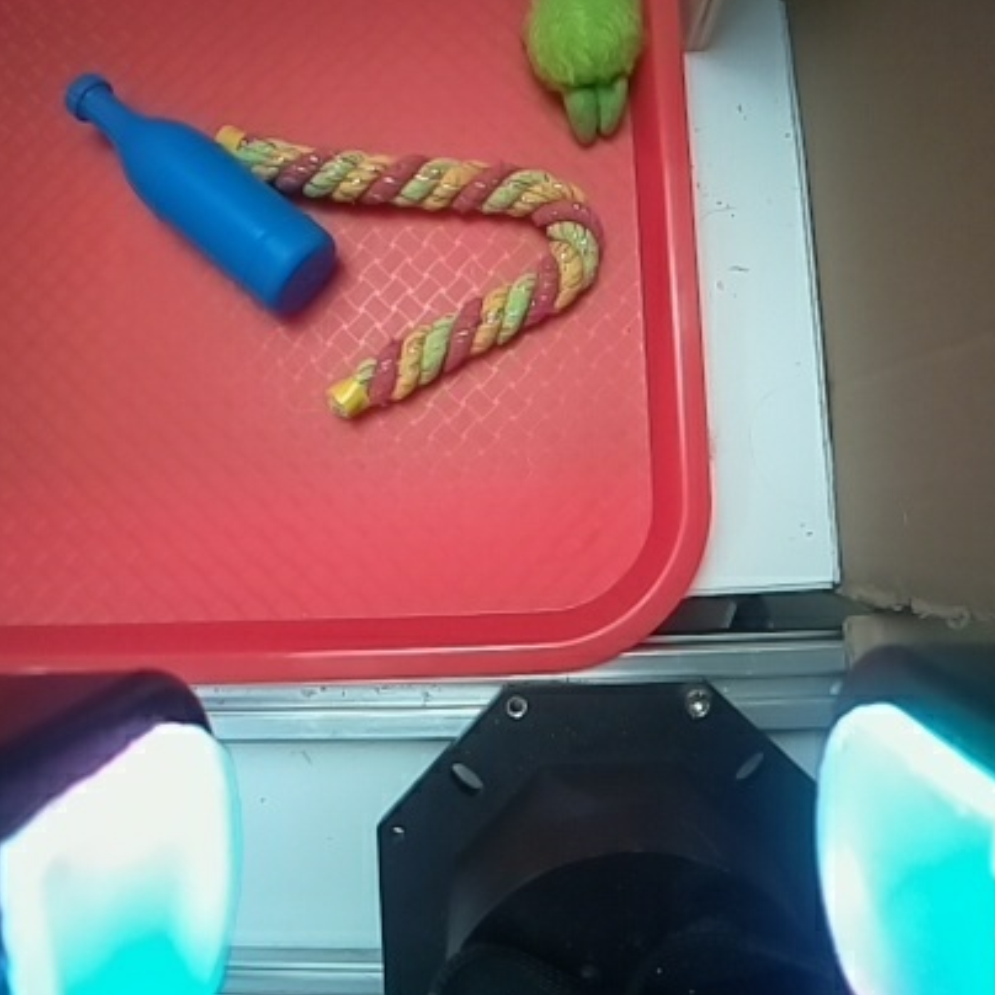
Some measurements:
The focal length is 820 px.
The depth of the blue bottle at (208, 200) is 26.9 cm.
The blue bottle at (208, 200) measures 3.1 cm across.
